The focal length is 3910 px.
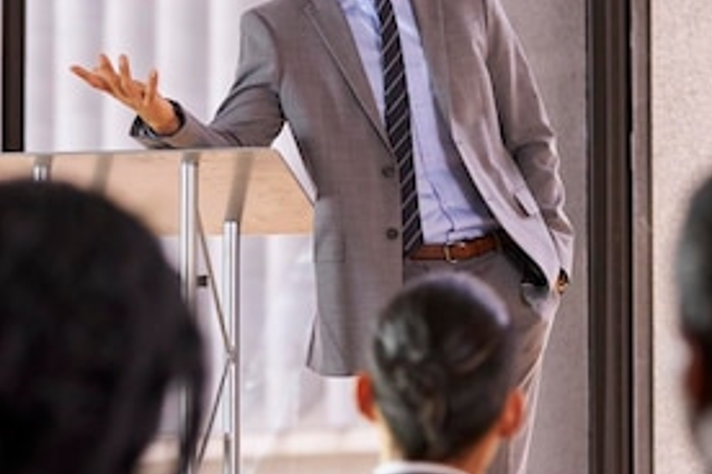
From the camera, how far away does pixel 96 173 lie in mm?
7783

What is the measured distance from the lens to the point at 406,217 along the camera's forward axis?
350 inches

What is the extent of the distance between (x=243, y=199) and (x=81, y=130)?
2469 millimetres

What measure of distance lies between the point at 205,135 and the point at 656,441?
7.23 ft

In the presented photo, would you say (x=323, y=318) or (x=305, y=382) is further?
(x=305, y=382)

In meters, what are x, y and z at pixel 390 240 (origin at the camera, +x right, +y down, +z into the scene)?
(0.08, 0.01, 8.82)

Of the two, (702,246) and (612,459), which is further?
(612,459)

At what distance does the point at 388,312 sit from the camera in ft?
13.8

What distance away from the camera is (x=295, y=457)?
10.6m

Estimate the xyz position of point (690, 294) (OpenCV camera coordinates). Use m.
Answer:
(0.25, 0.04, 2.98)

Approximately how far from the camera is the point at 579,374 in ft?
34.1

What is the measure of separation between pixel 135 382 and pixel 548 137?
21.7 ft

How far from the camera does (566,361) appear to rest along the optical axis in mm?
10411

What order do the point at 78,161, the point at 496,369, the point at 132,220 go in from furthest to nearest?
1. the point at 78,161
2. the point at 496,369
3. the point at 132,220

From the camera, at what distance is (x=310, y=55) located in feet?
30.4

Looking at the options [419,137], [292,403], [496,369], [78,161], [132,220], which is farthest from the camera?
[292,403]

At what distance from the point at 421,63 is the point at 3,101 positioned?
1974 mm

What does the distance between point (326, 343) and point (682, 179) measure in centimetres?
178

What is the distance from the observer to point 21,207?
8.38 ft

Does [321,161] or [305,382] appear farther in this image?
[305,382]

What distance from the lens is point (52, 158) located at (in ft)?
25.0

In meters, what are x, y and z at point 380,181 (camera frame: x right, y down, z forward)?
(0.06, -0.13, 8.88)

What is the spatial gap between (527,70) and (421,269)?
68 centimetres
